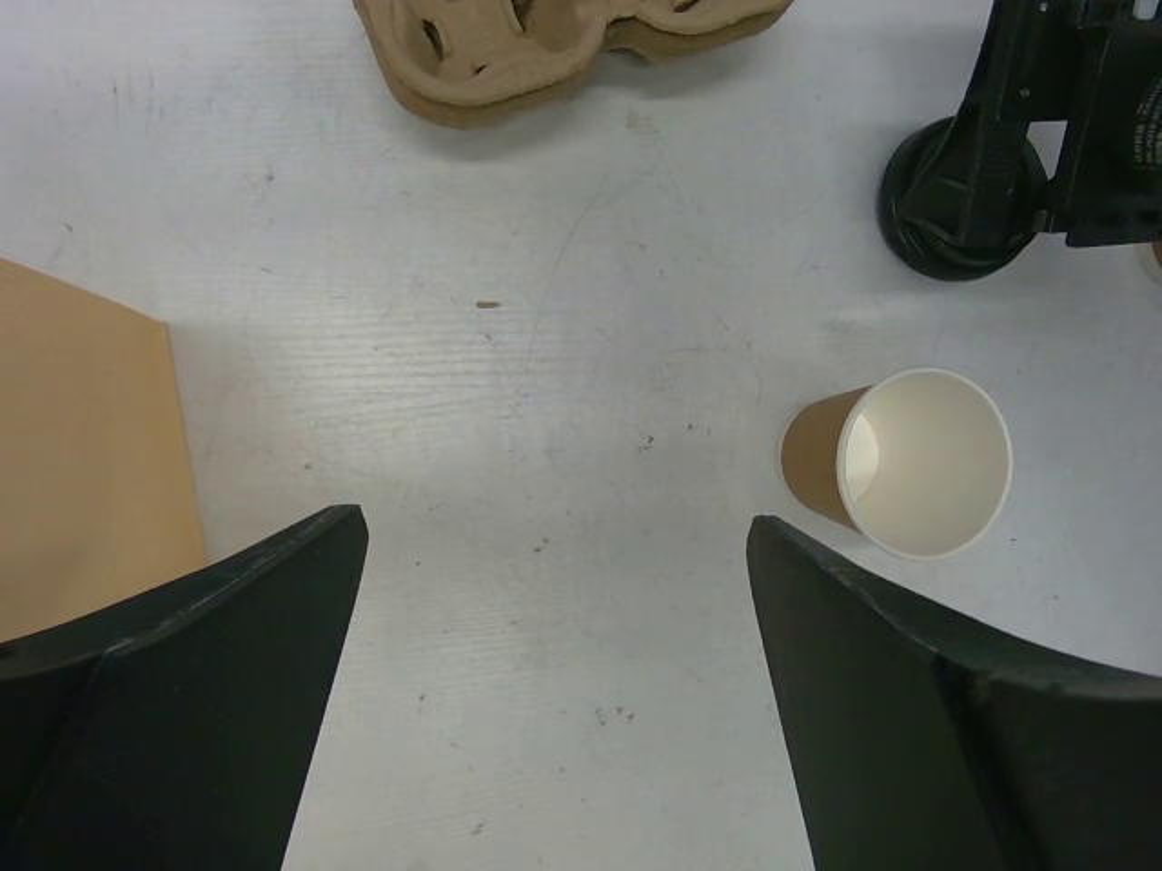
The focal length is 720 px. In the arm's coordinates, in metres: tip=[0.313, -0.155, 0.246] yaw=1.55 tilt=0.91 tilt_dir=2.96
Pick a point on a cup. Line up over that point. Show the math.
Cup: pixel (901, 458)
Where the gripper would land: (486, 479)
Offset right in the picture ≈ 0.238 m
Offset up in the picture ≈ 0.012 m
Picture right, in the arm's axes = (cos(yaw), sin(yaw)) = (cos(1.55), sin(1.55)) = (0.021, 1.000)
Picture up, in the arm's axes = (-sin(yaw), cos(yaw)) = (-1.000, 0.021)
Move = offset right × picture right + offset up × picture up = 0.238 × (0.021, 1.000) + 0.012 × (-1.000, 0.021) = (-0.007, 0.238) m
Target = tip + move = (0.313, -0.155) + (-0.007, 0.238) = (0.306, 0.083) m
Length of the move = √((-0.007)² + 0.238²) = 0.238 m
Already lined up (within 0.02 m)? 0.238 ≥ 0.02, so no
